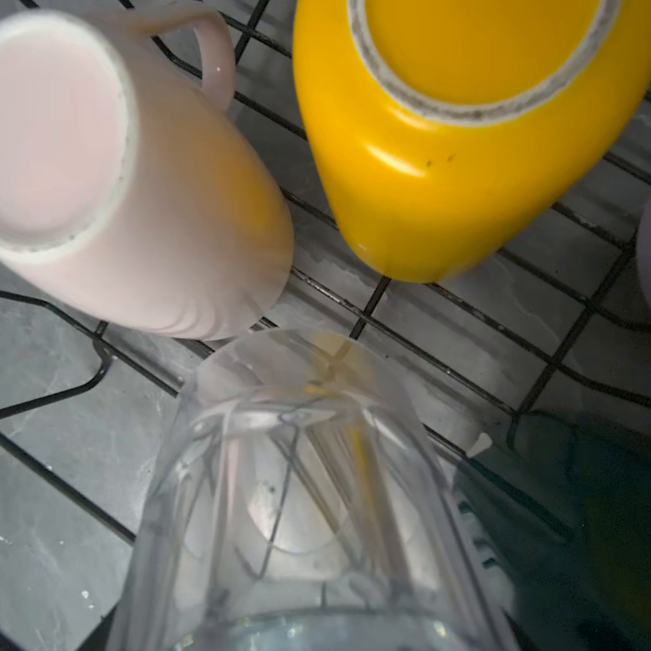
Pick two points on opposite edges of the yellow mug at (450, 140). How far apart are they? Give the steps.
True size ≈ 6.6 cm
Edges: (309, 140), (615, 140)
Apparent size = 615 - 309 = 306 px
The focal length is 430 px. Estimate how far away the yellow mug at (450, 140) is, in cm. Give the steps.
Distance = focal length × true size / apparent size = 430 × 6.6 / 306 = 9.3 cm
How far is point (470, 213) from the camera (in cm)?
9.9
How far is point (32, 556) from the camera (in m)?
0.248
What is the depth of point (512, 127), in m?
0.086
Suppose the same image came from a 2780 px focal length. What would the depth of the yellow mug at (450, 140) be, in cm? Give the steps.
Distance = focal length × true size / apparent size = 2780 × 6.6 / 306 = 60.0 cm
